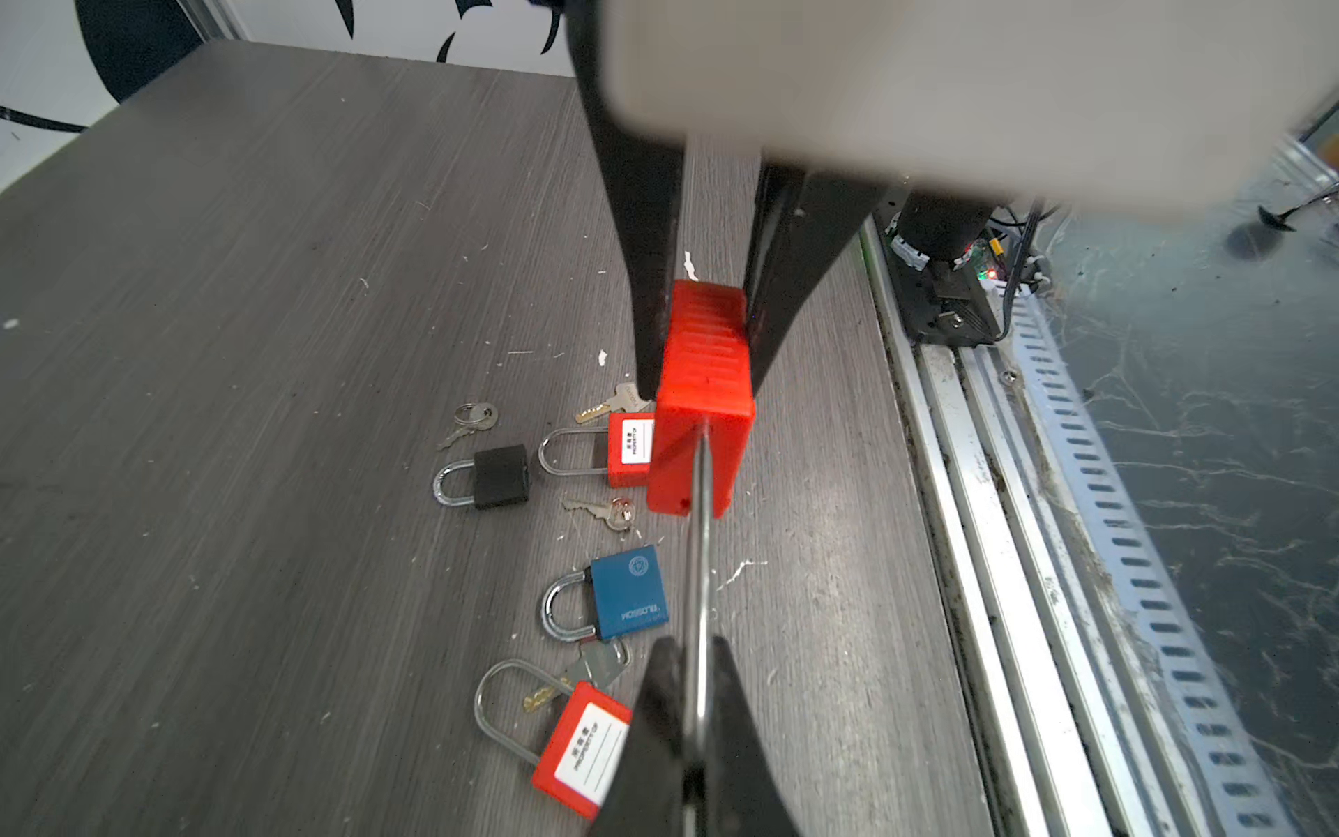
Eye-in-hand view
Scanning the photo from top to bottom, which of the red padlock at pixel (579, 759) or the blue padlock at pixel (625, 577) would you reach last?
the red padlock
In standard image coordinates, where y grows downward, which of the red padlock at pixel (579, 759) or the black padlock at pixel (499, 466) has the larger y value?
the red padlock
